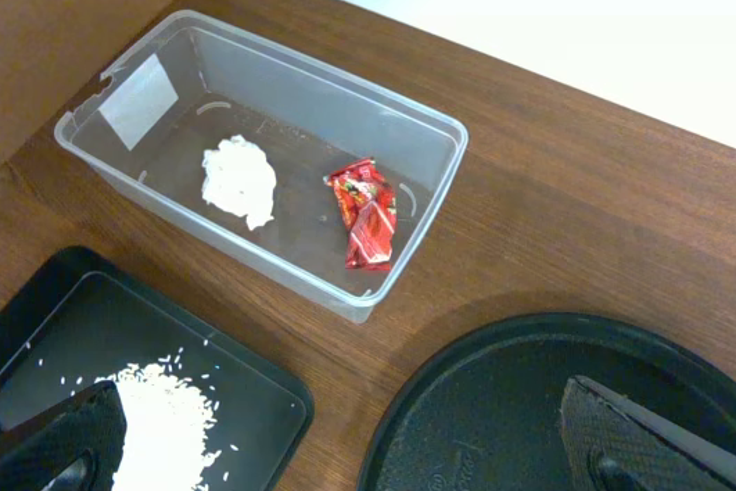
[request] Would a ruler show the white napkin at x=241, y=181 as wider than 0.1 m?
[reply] no
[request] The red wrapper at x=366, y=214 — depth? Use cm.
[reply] 41.7 cm
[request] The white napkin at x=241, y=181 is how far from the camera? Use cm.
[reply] 43.2 cm
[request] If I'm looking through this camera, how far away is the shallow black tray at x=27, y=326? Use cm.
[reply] 38.9 cm
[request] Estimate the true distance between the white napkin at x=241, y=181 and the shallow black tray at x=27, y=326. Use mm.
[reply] 226 mm
